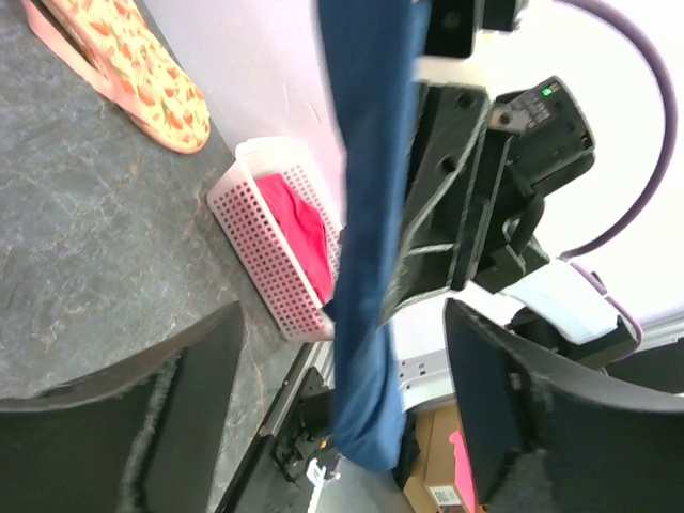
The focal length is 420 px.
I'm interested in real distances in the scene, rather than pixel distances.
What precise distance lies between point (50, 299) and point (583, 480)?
43.5 centimetres

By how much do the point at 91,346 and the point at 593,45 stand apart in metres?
0.796

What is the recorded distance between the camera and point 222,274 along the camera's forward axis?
0.618 metres

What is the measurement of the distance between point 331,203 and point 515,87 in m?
0.381

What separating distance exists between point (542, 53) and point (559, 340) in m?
0.463

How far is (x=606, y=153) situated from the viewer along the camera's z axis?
0.704 metres

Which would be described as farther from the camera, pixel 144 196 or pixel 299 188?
pixel 299 188

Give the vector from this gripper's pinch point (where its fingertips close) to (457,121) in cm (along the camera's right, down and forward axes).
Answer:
(5.2, -8.1, 4.3)

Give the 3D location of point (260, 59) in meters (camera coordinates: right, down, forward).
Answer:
(-0.161, -0.364, 0.761)

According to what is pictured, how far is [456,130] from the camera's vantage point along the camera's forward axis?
0.626 feet

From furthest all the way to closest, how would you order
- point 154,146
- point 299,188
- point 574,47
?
point 299,188 → point 574,47 → point 154,146

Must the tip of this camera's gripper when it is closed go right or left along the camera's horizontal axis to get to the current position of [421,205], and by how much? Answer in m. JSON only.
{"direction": "right", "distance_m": 0.032}

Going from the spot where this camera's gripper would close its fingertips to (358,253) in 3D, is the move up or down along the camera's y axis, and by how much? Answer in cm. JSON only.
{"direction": "up", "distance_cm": 2.0}

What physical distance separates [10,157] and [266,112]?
1.543 ft

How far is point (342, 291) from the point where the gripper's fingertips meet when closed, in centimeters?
2.8

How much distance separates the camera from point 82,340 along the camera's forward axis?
38.6 cm

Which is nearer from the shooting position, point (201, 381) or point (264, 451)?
point (201, 381)

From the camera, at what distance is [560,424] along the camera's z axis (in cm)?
6.9

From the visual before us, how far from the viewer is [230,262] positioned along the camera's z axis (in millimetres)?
646

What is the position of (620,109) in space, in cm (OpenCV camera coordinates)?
(44.3, -24.2, 67.5)

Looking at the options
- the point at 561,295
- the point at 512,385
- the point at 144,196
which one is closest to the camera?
the point at 512,385

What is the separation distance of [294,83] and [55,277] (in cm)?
53.9

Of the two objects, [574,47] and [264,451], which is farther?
[574,47]

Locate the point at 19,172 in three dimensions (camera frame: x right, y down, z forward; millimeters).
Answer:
(-313, -82, 395)

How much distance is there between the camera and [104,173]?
19.17 inches

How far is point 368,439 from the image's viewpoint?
14.9 centimetres

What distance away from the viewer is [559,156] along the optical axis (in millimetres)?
264
